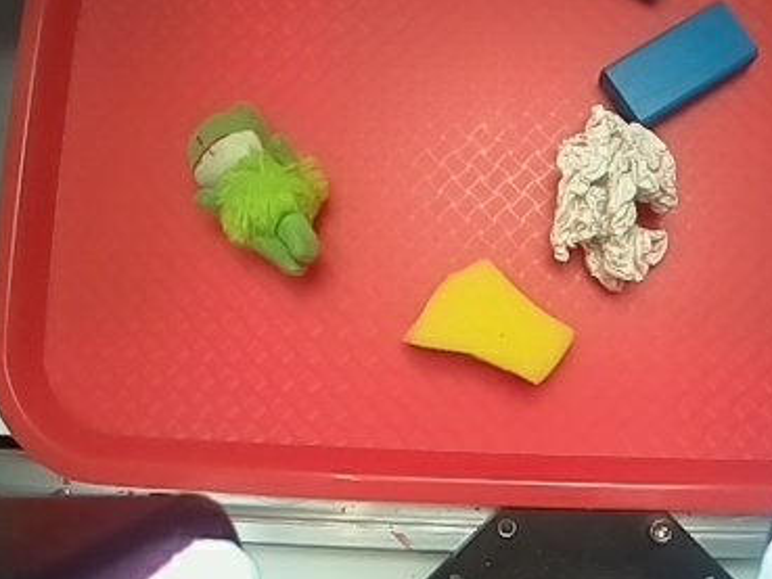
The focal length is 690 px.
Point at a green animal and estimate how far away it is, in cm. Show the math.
Location: (258, 184)
Endpoints: (196, 136), (319, 240)
Size in the image = √((319 − 196)² + (240 − 136)²) = 161 px
Physical size ≈ 6.5 cm
Distance = focal length × physical size / size in the image = 690 × 6.5 / 161 = 27.9 cm
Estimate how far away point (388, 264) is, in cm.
29.6
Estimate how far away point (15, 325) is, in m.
0.288
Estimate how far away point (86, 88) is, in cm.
30.9
